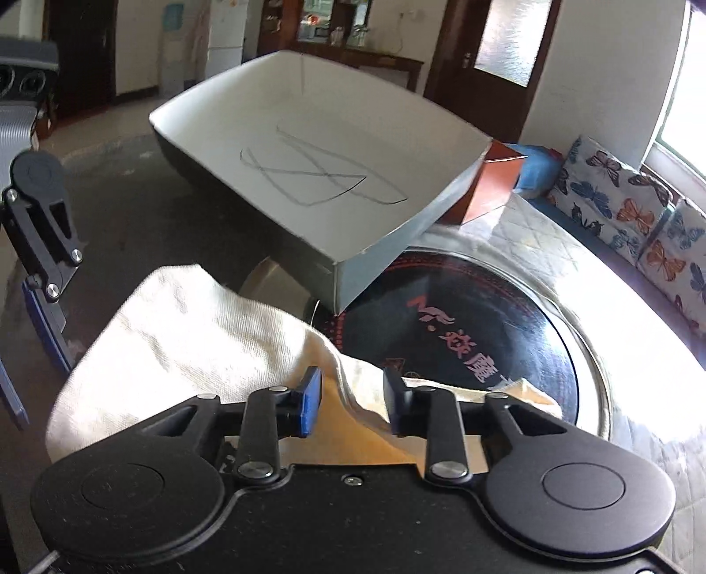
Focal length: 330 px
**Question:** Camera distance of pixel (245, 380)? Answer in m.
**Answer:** 0.140 m

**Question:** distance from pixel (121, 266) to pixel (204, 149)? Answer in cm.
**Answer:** 15.4 cm

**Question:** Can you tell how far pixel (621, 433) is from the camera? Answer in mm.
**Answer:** 182 mm

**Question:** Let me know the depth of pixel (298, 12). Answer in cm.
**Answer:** 282.4 cm

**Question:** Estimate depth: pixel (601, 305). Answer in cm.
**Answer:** 30.1 cm

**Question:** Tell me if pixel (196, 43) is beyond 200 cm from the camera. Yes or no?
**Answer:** yes

